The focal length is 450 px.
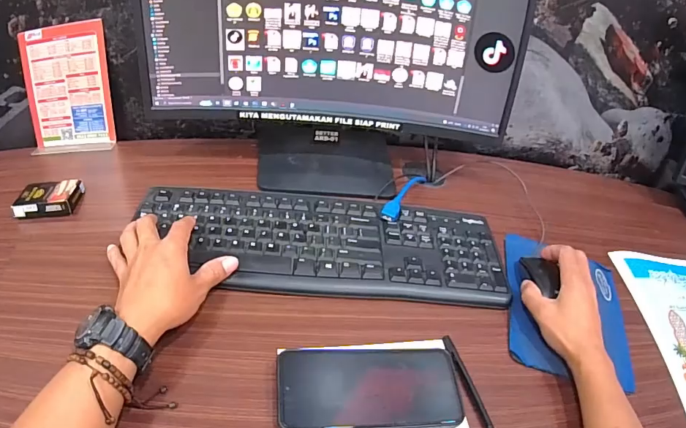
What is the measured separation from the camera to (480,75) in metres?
0.574

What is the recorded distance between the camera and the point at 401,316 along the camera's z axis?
1.455 feet

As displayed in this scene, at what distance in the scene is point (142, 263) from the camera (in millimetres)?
372

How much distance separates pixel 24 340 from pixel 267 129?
0.488 m

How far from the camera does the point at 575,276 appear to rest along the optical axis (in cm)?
43.9

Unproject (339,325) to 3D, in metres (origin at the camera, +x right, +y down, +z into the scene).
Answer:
(-0.002, 0.108, 0.427)

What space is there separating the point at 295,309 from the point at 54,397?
24.2 cm

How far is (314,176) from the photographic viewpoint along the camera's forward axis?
1.998 ft

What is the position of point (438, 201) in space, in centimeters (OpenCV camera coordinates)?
(13.3, -2.0, 61.8)

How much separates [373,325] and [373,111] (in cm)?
29.5

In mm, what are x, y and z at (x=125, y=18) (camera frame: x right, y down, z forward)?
(-305, -310, 577)

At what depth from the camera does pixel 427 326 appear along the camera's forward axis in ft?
1.444

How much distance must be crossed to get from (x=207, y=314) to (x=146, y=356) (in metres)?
0.107

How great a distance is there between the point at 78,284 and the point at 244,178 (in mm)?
263

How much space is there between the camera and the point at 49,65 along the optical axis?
58.1 cm

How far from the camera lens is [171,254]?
0.382 meters

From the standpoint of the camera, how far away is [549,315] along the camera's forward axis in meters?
0.420

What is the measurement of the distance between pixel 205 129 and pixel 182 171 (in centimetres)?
13.9
